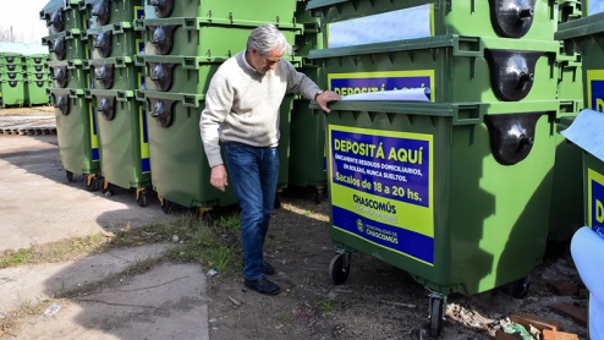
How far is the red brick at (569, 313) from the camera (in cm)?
305.3
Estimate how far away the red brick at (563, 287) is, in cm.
336.7
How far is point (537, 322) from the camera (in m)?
2.908
